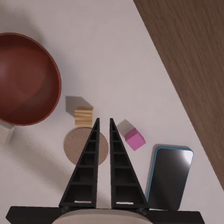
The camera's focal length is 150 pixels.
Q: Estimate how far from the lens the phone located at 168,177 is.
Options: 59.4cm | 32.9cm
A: 32.9cm
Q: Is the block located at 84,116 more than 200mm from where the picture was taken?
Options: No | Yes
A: Yes
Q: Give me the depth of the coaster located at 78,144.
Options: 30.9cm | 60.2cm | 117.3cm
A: 30.9cm
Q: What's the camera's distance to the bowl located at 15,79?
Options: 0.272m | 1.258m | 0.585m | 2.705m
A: 0.272m
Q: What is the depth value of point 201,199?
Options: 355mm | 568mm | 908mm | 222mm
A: 355mm
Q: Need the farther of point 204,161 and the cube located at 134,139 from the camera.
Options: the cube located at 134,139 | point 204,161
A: point 204,161
